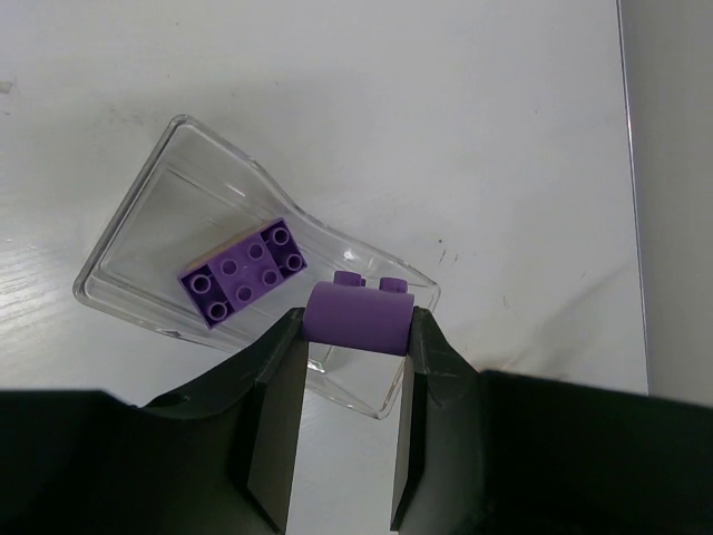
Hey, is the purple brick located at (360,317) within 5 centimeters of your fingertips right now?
Yes.
